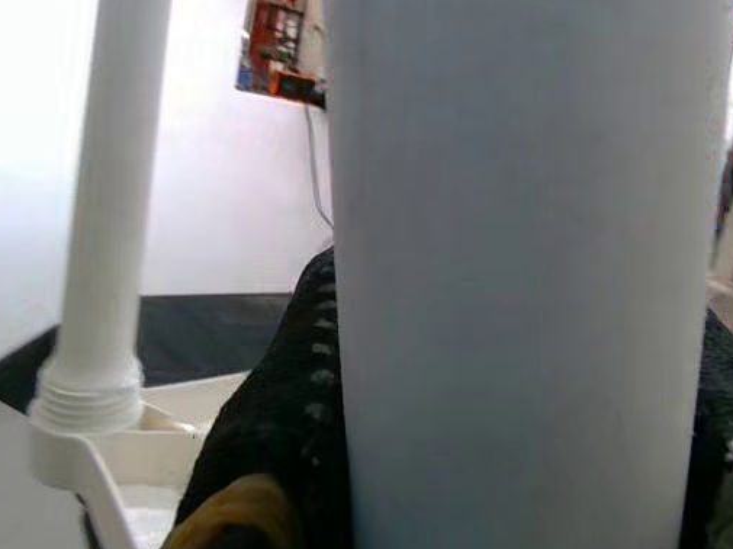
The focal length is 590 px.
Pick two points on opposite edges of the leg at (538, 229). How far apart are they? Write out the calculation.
Physical size ≈ 3.7 cm
Edges: (336, 229), (710, 229)
Apparent size = 710 − 336 = 374 px
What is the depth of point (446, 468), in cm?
5.4
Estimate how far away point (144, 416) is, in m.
0.385
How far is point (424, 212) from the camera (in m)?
0.052
